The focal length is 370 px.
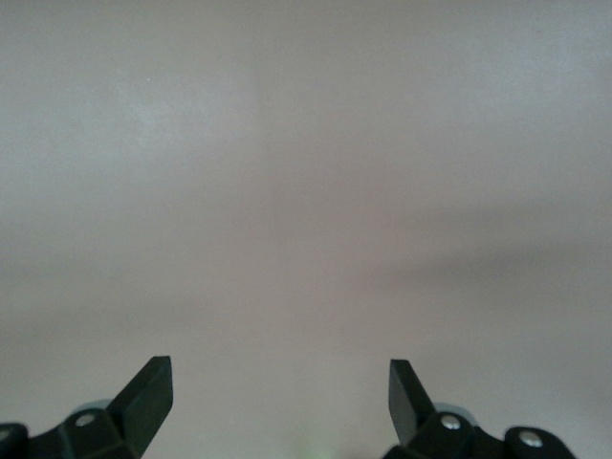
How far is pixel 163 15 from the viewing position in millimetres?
500

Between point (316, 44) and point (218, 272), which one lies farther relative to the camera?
point (218, 272)

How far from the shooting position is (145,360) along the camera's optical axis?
61.5 cm

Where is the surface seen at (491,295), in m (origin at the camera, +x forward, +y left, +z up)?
(0.571, -0.283, -0.101)

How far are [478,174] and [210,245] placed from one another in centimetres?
41.1

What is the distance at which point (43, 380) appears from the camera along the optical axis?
628mm

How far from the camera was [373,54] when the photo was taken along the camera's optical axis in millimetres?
504

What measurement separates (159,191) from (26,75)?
0.800 ft

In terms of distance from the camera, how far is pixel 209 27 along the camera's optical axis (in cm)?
50.2

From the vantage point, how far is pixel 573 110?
510 mm

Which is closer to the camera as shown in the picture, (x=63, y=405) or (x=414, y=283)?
(x=414, y=283)

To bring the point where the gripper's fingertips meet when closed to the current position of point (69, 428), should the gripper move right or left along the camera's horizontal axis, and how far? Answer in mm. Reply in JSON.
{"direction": "left", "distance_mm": 54}

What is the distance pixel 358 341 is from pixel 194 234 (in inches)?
12.15

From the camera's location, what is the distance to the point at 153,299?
59.1cm

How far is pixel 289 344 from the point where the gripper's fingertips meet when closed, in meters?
0.46

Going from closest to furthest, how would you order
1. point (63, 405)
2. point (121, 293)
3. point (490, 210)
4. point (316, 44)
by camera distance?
point (316, 44)
point (490, 210)
point (121, 293)
point (63, 405)

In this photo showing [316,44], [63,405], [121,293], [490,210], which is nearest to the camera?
[316,44]

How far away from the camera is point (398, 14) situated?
49.2 cm

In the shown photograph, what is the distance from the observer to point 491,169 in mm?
531

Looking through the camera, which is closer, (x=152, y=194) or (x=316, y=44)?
(x=316, y=44)

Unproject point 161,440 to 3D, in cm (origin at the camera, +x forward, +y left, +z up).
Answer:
(64.7, 26.0, -37.0)

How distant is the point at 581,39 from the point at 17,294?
3.011 feet

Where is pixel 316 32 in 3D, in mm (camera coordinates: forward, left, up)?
(500, -10, 270)

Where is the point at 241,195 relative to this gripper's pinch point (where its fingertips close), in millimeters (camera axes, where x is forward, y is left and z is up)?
(388, 89, 112)

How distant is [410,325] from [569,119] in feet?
1.23

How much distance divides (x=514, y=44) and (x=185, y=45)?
1.472ft

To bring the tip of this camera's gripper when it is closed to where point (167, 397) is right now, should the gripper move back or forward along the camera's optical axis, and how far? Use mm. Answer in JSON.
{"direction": "back", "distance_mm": 22}
